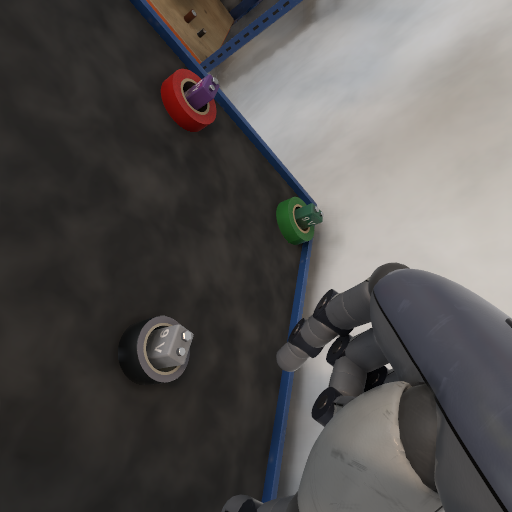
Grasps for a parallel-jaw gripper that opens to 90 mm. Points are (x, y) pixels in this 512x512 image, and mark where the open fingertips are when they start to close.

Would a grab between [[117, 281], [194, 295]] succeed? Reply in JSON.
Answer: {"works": false, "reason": "misses"}

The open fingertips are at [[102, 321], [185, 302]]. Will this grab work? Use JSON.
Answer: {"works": false, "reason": "slips"}

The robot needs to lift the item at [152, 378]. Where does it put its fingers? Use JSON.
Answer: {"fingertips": [[149, 303], [163, 399]]}

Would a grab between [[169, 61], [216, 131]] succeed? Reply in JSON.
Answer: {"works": true}

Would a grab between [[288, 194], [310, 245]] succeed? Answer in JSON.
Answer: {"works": false, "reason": "blocked"}

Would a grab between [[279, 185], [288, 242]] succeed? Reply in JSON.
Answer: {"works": false, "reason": "slips"}

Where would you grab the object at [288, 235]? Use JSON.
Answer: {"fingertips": [[294, 192], [302, 246]]}

